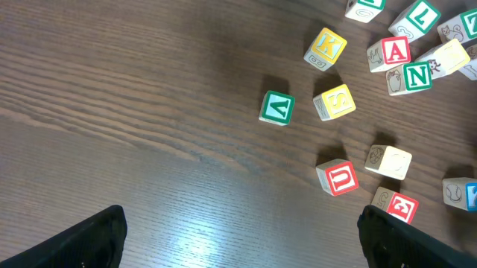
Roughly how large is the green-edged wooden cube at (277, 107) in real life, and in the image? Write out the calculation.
Real size ≈ 3.2 cm
Edge pixels: (273, 123), (281, 93)
Apparent size = sqrt((281 - 273)^2 + (123 - 93)^2) = 31 px
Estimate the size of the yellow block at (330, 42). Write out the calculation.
Real size ≈ 2.9 cm
Edge pixels: (321, 57), (336, 34)
Apparent size = sqrt((336 - 321)^2 + (57 - 34)^2) = 27 px
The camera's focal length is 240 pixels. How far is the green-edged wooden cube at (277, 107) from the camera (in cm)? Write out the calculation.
Distance = focal length * real size / apparent size = 240 * 3.2 / 31 = 24.8 cm
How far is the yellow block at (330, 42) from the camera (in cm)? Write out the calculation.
Distance = focal length * real size / apparent size = 240 * 2.9 / 27 = 25.8 cm
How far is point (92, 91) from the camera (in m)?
0.28
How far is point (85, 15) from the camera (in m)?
0.29
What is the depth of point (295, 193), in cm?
28.6
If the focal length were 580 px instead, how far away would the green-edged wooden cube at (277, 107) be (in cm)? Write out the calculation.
Distance = focal length * real size / apparent size = 580 * 3.2 / 31 = 59.9 cm
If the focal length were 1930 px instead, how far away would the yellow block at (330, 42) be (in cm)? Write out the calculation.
Distance = focal length * real size / apparent size = 1930 * 2.9 / 27 = 207.3 cm
